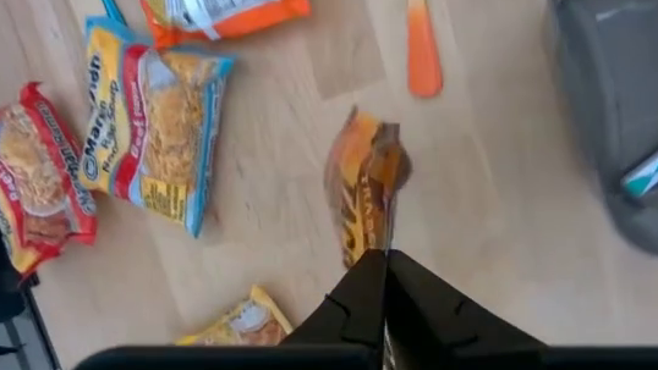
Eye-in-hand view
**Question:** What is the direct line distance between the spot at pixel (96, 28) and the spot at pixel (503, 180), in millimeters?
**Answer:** 300

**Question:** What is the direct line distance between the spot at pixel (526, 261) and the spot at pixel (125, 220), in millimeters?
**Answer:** 326

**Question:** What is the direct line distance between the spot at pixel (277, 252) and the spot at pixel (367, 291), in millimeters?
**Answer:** 235

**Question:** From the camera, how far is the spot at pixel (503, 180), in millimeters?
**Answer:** 241

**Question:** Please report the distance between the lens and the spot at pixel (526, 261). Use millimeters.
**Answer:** 244

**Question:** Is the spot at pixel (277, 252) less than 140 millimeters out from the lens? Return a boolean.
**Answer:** false

